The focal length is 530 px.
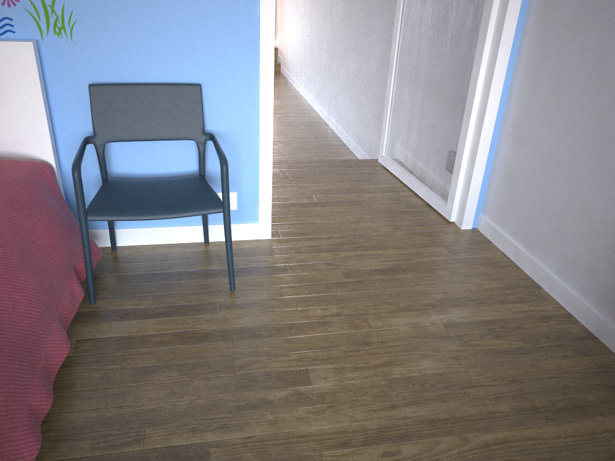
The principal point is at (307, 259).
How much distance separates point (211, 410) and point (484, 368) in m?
0.84

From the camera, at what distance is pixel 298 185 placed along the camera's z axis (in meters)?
2.96

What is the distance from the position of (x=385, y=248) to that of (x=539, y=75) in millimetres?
911

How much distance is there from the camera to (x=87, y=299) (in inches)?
74.2

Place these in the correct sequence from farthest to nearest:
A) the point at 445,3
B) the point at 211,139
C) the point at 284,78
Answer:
the point at 284,78 → the point at 445,3 → the point at 211,139

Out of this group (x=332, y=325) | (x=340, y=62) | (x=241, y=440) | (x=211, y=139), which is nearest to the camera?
(x=241, y=440)

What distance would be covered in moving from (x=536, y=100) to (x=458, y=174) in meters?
0.50

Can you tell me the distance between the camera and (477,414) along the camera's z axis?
4.86 feet

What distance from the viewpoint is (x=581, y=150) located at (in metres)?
1.87

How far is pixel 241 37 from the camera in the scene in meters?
1.96

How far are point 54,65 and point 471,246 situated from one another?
72.0 inches

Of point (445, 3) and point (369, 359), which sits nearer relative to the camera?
point (369, 359)

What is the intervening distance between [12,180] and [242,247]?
911mm

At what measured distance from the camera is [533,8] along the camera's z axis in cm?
208

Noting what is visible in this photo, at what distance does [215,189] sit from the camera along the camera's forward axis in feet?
7.28

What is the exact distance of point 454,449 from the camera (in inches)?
53.9

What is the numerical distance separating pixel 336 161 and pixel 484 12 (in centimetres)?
135

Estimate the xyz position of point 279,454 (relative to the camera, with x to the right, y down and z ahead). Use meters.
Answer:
(-0.07, 0.49, 1.33)

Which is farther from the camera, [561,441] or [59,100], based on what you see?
[59,100]

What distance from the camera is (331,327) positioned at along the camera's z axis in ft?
5.93

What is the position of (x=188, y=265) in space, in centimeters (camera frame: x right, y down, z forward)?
(-47, 2, 213)

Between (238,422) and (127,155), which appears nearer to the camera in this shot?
(238,422)

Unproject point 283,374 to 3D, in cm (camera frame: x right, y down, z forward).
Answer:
(-7, 34, 159)
